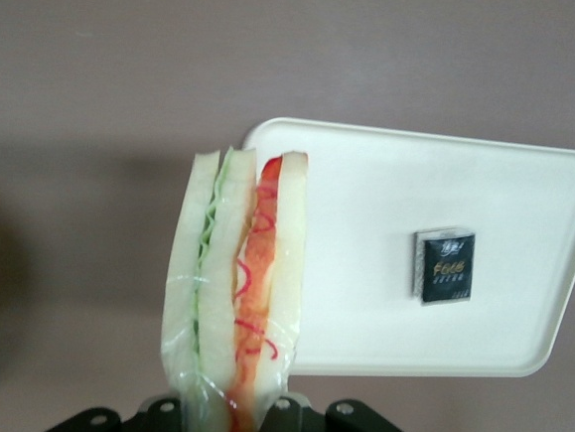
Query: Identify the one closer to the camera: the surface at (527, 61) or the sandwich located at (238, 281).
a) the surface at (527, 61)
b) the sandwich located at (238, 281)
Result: b
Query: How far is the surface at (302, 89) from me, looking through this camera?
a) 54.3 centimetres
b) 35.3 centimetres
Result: b
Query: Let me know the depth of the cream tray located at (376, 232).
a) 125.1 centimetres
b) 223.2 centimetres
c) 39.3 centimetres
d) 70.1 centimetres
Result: c
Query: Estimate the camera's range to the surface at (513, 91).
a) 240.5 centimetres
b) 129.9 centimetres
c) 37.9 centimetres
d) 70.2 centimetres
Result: c
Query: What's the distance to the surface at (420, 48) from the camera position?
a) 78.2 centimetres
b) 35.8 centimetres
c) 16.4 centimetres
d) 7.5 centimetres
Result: b
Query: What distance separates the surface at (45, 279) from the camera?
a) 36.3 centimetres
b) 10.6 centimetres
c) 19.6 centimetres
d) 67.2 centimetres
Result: a
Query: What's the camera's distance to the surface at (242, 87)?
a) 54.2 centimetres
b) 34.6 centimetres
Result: b
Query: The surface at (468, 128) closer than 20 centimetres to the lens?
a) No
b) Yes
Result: a
